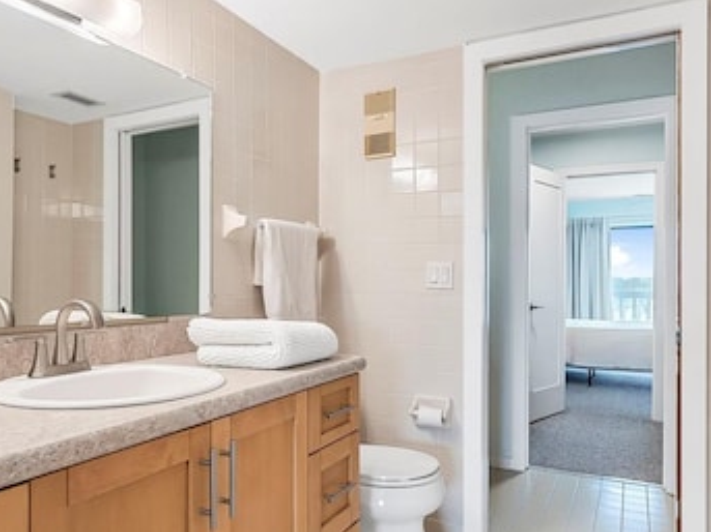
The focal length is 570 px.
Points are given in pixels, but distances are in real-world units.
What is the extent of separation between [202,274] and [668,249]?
7.77 ft

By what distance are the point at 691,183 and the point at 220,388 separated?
5.80 ft

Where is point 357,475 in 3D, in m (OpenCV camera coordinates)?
(0.00, 0.64, 1.70)

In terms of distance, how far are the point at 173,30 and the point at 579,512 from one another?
2.67 m

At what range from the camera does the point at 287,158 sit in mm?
2410

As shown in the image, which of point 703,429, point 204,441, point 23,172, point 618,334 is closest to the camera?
point 204,441

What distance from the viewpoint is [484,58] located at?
2405 mm

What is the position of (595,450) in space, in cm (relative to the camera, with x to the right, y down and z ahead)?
(152, 118, 365)

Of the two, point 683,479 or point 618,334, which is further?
point 618,334

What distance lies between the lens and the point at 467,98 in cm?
242

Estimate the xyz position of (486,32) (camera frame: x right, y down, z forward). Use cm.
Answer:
(51, -92, 236)

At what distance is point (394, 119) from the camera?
2558 millimetres

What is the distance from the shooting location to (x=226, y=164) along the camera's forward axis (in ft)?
6.71

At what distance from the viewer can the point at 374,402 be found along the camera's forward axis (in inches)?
98.7

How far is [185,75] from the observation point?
1863 millimetres

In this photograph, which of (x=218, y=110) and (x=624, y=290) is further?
(x=624, y=290)

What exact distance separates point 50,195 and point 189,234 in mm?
509

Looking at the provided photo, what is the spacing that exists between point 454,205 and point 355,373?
101cm

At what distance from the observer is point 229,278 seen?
6.75 feet

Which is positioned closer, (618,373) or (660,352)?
(660,352)

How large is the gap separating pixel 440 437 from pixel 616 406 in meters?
3.15

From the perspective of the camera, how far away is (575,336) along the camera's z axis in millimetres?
5918

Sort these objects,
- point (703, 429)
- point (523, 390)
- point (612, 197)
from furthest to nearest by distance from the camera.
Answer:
point (612, 197), point (523, 390), point (703, 429)
